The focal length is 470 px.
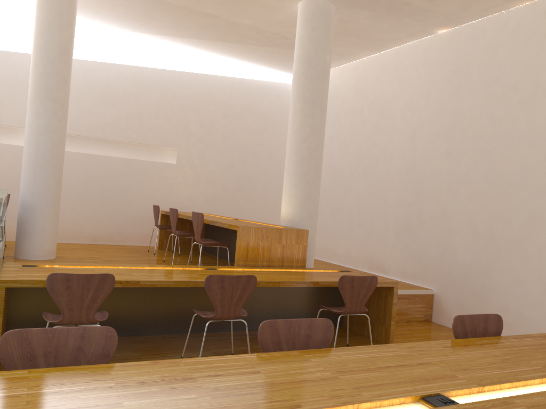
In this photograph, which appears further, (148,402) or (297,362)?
(297,362)

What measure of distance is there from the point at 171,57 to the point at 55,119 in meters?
3.07

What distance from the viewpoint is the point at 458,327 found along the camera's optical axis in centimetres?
252

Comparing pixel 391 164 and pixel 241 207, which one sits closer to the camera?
pixel 391 164

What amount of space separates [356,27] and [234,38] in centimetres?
184

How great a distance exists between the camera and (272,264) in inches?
181

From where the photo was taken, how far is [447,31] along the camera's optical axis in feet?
18.7

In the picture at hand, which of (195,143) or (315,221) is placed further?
(195,143)

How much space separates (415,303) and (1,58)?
254 inches

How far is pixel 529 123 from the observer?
4640mm

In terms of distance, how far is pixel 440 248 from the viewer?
552cm

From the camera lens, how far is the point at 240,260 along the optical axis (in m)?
4.45

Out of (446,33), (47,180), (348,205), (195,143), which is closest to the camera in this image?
(47,180)

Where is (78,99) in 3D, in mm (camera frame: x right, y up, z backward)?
(-2944, 1583, -7144)

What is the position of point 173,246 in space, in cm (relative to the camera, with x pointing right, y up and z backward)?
(-155, -66, -735)

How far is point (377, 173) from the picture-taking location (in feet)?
21.8

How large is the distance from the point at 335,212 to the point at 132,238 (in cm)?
327

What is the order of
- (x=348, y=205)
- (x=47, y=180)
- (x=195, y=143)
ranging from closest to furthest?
1. (x=47, y=180)
2. (x=348, y=205)
3. (x=195, y=143)

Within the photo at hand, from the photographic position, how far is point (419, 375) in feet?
5.86

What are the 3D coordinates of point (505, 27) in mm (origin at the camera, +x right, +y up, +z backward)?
(2443, 1861, -4963)

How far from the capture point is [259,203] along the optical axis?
854cm

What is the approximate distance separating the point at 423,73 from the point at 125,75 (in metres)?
4.49

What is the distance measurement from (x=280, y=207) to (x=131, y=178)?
2727mm
